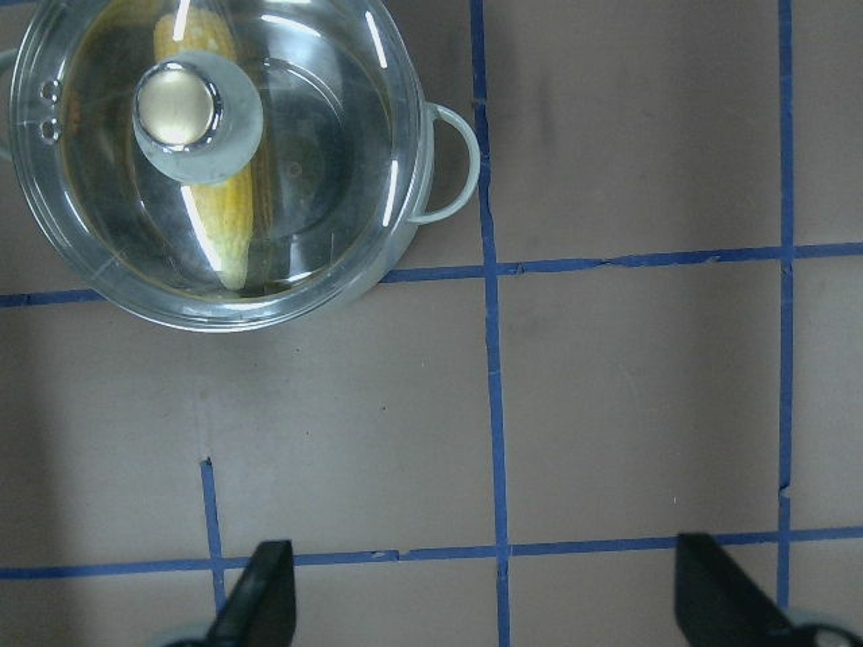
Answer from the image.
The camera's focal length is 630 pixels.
Q: What is the distance that the fingertips are from the corn at (220, 209)? Reply in plain English.
A: Straight-line range from the fingertips to the corn at (220, 209): 0.319 m.
Q: Hey, is the lid at (217, 151) within 0.3 m of your fingertips right now? Reply YES or NO.
A: YES
